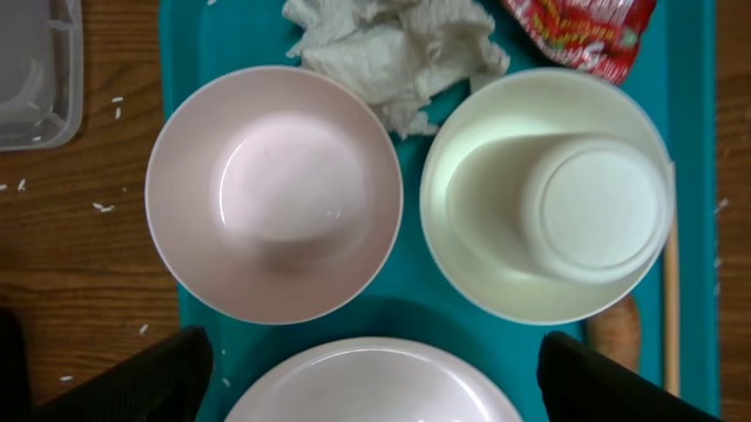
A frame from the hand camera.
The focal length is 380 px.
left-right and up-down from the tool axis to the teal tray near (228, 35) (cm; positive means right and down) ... [-8.4, -6.7]
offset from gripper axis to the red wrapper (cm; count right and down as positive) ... [11.2, -6.9]
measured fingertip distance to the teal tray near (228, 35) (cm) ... 20.0
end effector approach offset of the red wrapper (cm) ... 15.3
